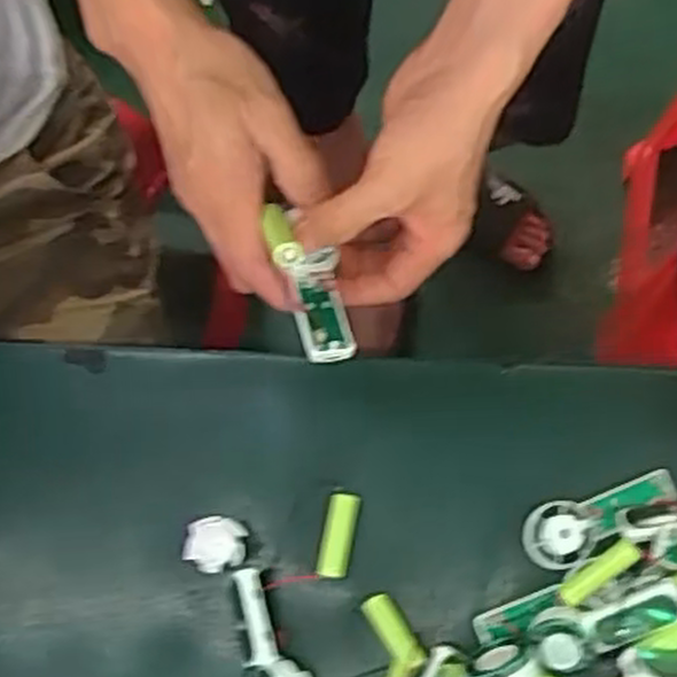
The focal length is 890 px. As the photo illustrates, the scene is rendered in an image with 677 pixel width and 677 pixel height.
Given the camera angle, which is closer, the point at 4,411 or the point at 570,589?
the point at 570,589

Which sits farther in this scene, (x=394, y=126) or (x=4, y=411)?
(x=4, y=411)

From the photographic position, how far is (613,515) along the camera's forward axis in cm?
50.9

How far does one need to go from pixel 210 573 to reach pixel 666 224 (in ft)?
3.221

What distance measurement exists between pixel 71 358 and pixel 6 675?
197 millimetres

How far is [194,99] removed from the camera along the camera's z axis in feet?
1.607

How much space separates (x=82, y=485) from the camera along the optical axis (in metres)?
0.585

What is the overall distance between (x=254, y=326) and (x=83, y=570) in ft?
2.455

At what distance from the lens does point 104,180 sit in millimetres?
818

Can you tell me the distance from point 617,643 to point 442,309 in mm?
938

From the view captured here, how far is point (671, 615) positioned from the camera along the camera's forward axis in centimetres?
45.3

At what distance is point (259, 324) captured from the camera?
4.233ft

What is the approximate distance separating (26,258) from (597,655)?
548 millimetres

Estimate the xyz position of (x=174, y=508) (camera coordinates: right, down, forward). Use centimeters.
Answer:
(-10.0, 11.0, 57.6)

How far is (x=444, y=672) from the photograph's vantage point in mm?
487

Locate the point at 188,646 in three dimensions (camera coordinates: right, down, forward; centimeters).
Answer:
(-8.9, 19.0, 54.8)

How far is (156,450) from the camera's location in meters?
0.594

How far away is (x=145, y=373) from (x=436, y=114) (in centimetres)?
27.1

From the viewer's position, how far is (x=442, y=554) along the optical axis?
21.57 inches

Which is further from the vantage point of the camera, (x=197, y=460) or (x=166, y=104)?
(x=197, y=460)

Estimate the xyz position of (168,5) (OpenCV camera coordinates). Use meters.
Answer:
(-0.082, -0.167, 0.489)
